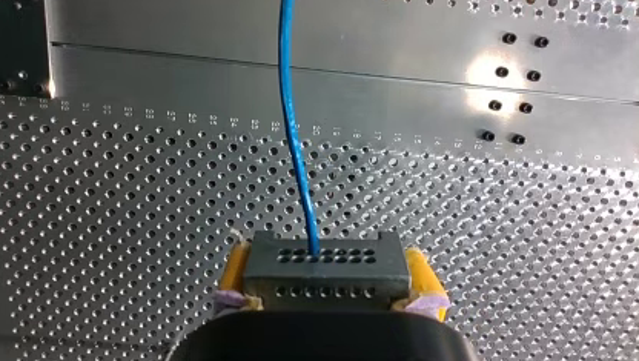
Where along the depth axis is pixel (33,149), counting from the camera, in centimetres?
About 45.3 cm

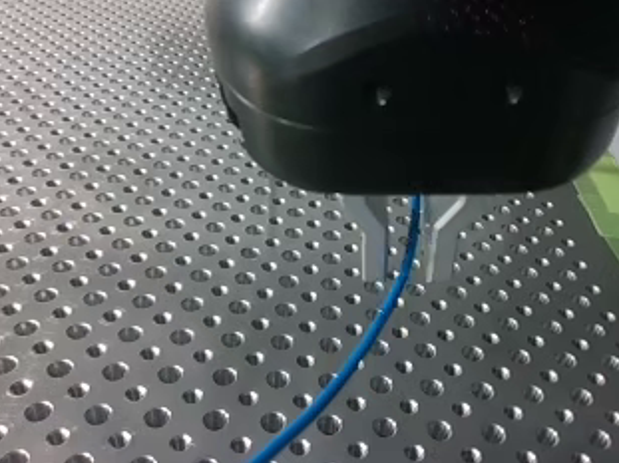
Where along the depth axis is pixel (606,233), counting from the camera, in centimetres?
About 33.4 cm

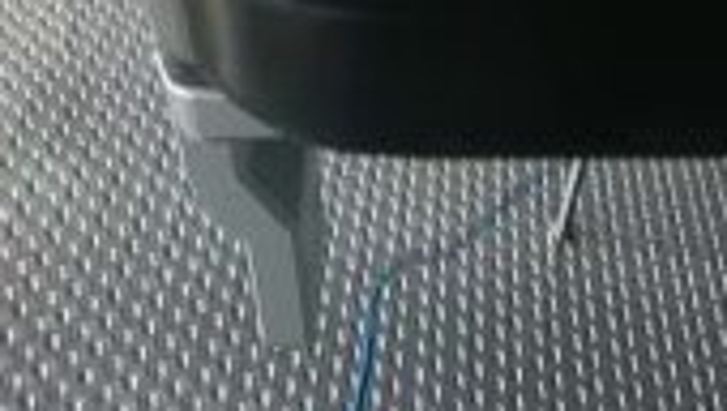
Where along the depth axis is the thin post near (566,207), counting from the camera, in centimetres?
About 72.0 cm

